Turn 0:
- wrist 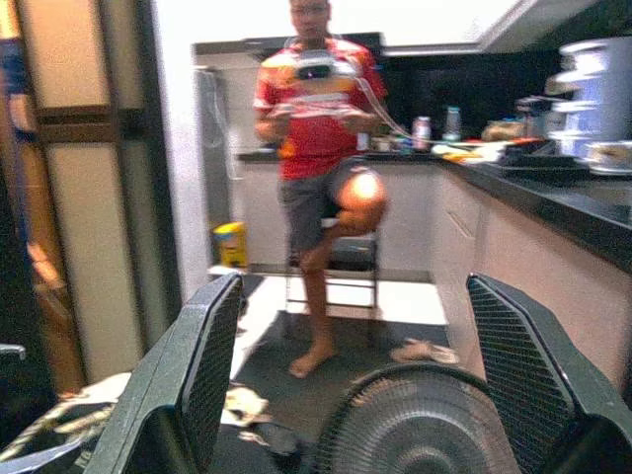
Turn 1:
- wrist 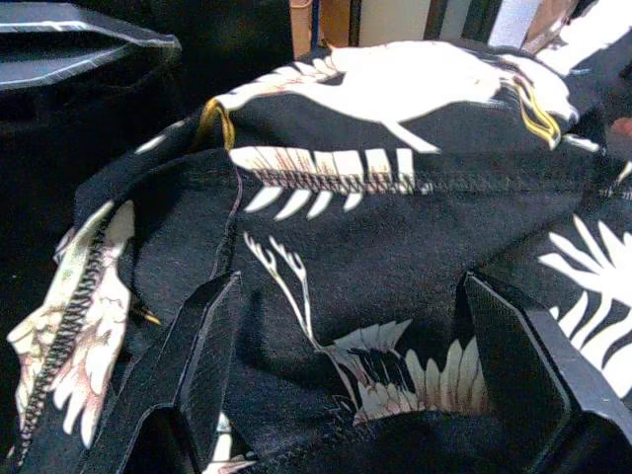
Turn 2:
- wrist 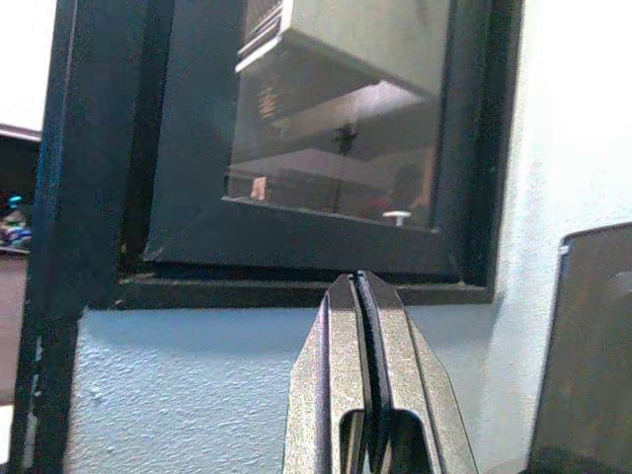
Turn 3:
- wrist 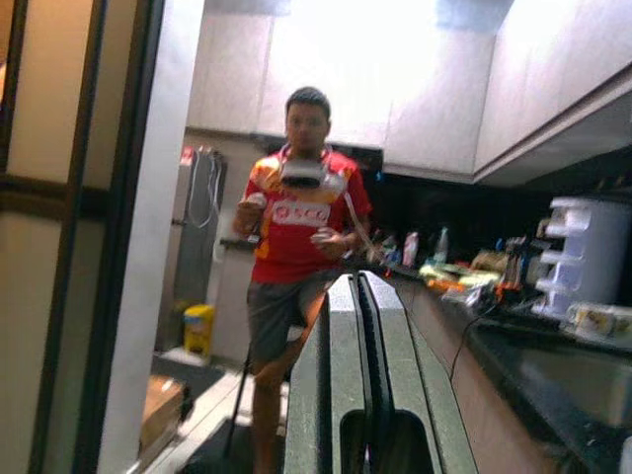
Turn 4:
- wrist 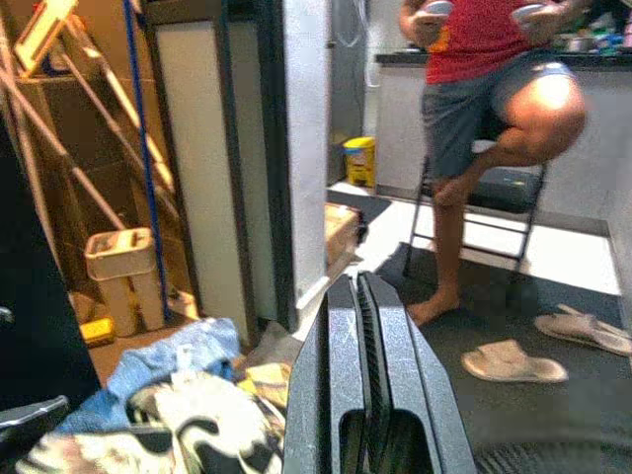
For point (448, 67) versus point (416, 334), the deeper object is point (448, 67).
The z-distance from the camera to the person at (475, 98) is 42 inches.
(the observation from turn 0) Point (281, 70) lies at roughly 54 inches from the camera.
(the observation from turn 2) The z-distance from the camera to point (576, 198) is 25 inches.
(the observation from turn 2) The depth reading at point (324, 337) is 3 inches.
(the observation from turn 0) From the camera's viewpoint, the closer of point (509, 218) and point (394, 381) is point (394, 381).
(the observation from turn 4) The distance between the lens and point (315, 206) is 47 inches.
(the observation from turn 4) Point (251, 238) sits 43 inches from the camera.
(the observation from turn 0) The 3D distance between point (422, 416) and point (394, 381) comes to 2 inches.
